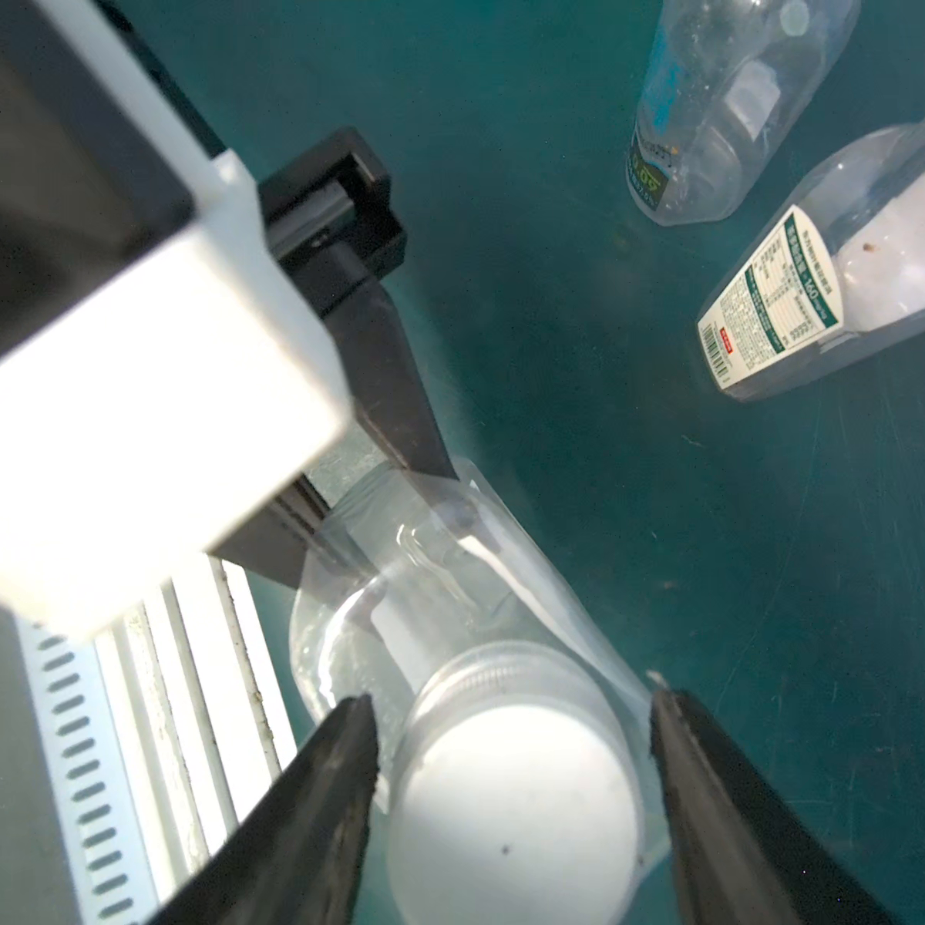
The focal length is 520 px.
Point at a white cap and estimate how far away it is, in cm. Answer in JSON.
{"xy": [516, 807], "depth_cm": 7.6}
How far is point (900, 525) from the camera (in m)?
0.280
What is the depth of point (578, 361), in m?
0.300
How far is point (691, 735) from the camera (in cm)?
8.1
